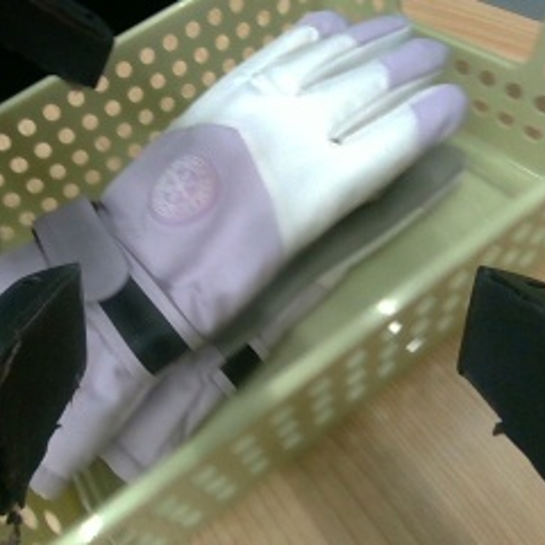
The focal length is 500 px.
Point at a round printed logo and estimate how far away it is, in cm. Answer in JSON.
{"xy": [182, 194], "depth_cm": 19.7}
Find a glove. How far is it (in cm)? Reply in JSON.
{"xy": [319, 119], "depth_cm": 20.0}
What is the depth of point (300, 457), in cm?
19.6
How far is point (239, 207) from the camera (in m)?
0.191
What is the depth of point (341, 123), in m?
0.198
